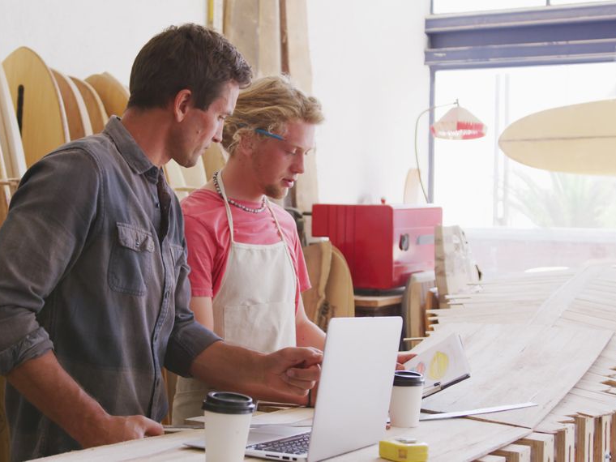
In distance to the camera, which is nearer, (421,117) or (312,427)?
(312,427)

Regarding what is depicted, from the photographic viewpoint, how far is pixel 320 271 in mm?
4373

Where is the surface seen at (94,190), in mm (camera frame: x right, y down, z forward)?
(-376, -72, 1492)

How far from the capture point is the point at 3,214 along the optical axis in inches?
97.1

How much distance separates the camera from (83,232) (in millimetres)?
1476

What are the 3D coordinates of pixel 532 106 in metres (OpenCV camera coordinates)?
(2.02, -1.12, 7.81)

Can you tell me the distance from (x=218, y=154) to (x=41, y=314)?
7.10 feet

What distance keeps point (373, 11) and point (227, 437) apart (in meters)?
6.19

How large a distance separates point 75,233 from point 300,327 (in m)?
0.95

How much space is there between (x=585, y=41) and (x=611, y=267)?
4457 millimetres

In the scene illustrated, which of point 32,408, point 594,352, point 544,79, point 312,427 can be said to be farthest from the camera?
point 544,79

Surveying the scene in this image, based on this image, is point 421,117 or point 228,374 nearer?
point 228,374

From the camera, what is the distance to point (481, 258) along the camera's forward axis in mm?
8085

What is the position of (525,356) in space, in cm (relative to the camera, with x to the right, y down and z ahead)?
(54, 31, 215)

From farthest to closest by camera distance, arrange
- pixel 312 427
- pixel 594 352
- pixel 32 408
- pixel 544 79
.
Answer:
1. pixel 544 79
2. pixel 594 352
3. pixel 32 408
4. pixel 312 427

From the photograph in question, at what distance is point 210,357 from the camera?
5.83ft

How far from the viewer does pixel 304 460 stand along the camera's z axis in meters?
1.28

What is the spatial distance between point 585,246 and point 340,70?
3.10 metres

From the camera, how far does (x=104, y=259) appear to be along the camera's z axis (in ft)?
5.01

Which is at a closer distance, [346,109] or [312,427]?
[312,427]

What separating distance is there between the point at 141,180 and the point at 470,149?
6770mm

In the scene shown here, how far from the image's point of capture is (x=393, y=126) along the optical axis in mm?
7390

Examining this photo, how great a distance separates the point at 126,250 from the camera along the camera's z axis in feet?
5.14
